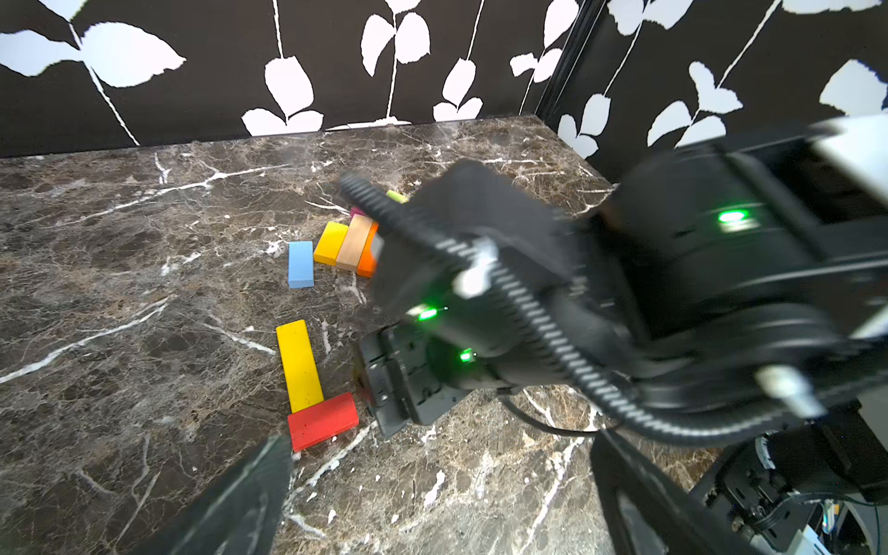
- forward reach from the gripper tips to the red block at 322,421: 13.9 cm
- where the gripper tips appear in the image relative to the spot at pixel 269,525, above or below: Above
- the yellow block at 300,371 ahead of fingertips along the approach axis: 17.7 cm
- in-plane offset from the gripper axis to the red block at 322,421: Left 10.7 cm, down 16.4 cm
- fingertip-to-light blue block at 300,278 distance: 33.1 cm
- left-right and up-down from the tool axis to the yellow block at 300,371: Left 13.7 cm, down 14.1 cm
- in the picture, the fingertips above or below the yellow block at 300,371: Below
